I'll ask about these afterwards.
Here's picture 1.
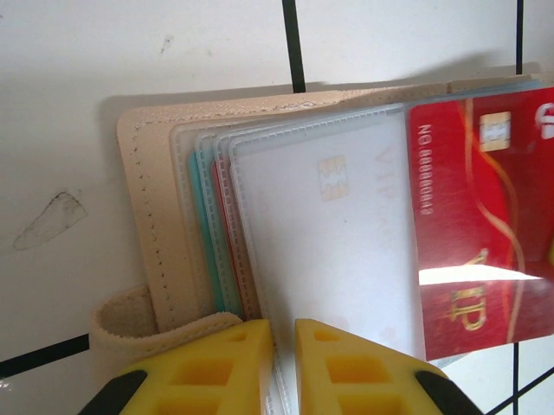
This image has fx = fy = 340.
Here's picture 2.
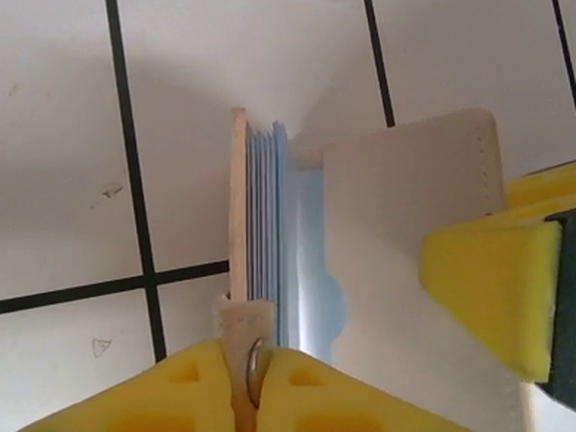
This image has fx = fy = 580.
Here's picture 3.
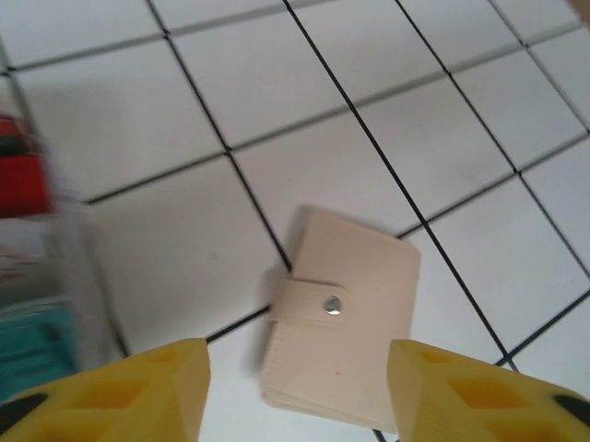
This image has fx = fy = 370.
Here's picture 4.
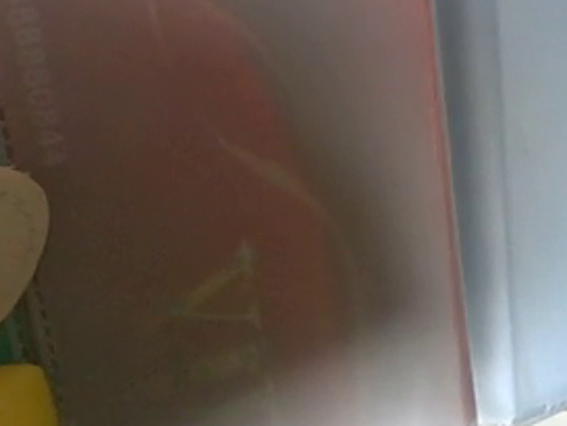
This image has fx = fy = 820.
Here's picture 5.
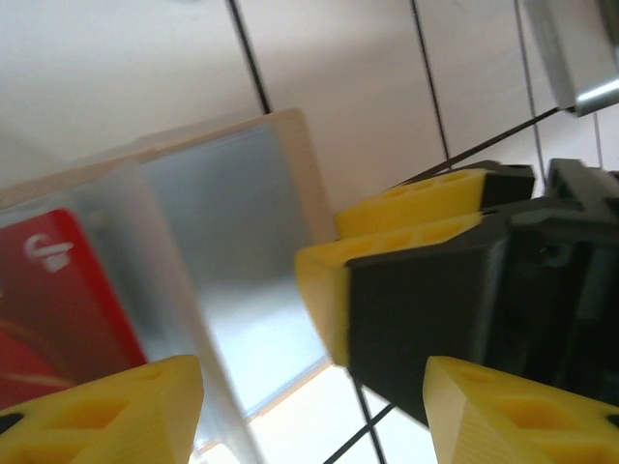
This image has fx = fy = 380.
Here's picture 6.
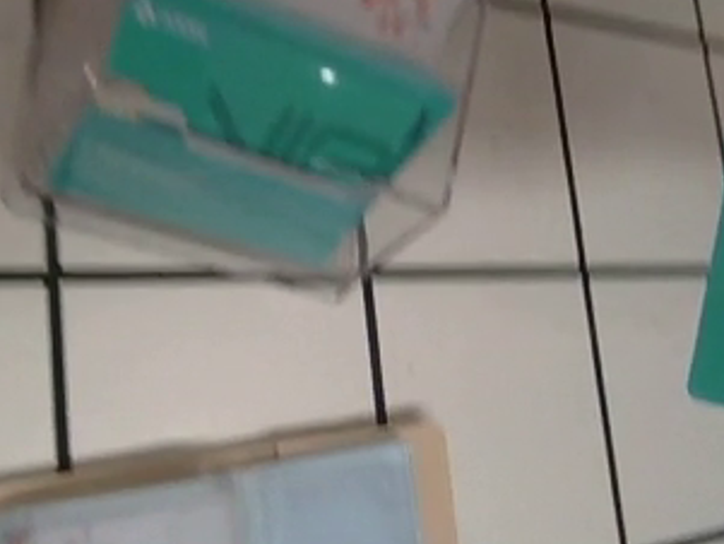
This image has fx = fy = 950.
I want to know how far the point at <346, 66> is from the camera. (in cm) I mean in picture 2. ~21.7 cm
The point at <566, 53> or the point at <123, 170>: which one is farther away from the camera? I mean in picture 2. the point at <566, 53>
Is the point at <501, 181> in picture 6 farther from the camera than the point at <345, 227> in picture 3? yep
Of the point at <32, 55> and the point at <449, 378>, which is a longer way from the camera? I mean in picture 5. the point at <32, 55>
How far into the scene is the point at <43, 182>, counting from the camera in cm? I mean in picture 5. ~10.6 cm
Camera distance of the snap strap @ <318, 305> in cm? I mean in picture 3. ~21.3 cm
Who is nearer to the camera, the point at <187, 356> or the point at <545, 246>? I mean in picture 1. the point at <187, 356>
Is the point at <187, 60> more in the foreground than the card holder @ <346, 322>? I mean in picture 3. nope
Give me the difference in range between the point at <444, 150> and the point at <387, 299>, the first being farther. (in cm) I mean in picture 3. ~4.9 cm
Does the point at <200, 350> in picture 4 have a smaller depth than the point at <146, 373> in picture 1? nope
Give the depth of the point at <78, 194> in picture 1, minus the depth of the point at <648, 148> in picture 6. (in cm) -31.6 cm
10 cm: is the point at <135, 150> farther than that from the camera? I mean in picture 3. yep
